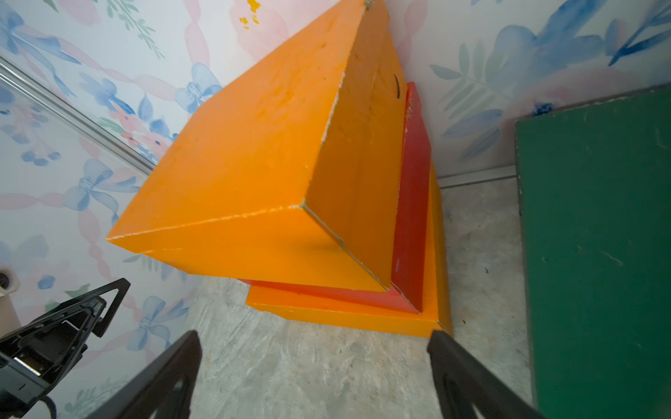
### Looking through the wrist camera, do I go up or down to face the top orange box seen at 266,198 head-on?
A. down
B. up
B.

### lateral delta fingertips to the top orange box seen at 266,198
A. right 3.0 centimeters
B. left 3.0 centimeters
B.

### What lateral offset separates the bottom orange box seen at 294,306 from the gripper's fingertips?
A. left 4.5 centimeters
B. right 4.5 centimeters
A.

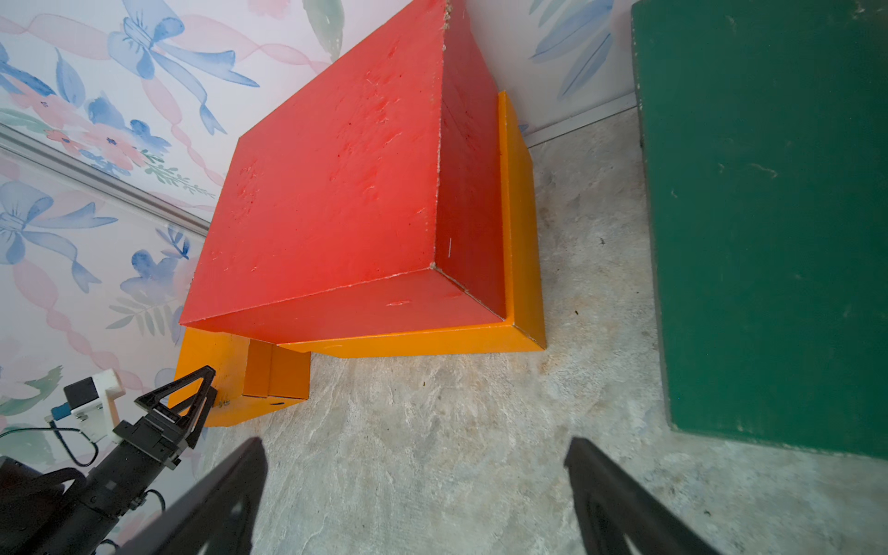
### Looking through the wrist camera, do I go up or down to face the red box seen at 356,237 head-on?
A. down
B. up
B.

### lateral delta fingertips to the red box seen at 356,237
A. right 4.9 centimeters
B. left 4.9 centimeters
B.

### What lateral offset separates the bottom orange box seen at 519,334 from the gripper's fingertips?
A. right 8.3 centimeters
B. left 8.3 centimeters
A.

